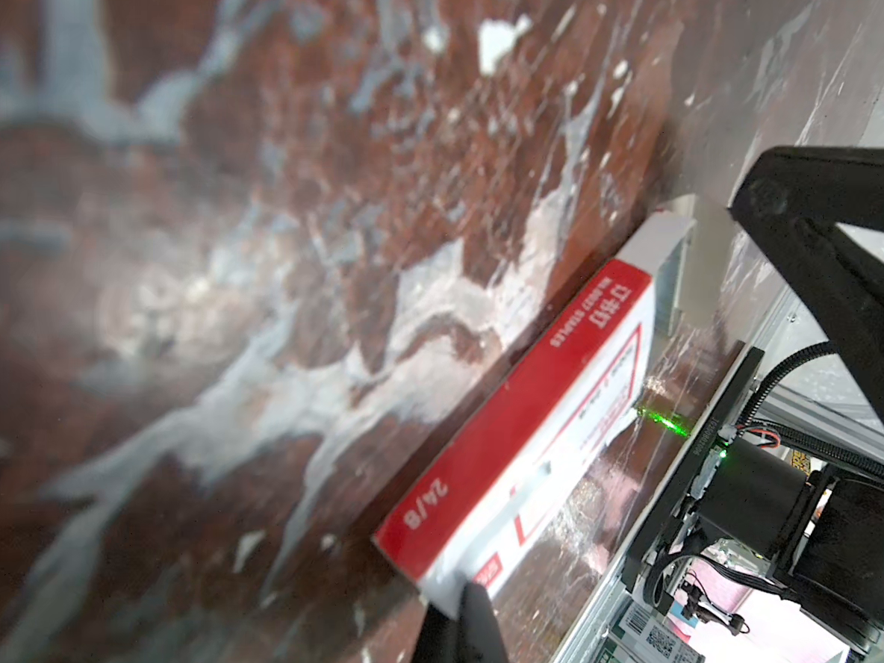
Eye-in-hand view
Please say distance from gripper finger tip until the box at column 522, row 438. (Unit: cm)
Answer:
4 cm
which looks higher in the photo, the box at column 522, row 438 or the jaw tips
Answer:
the box at column 522, row 438
